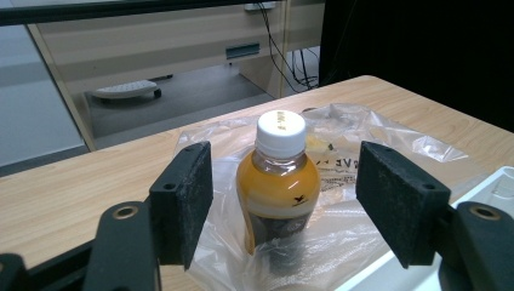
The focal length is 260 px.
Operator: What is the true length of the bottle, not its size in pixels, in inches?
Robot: 3.3
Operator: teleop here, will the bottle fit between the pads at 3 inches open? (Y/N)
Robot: Y
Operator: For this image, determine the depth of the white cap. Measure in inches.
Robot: 6.0
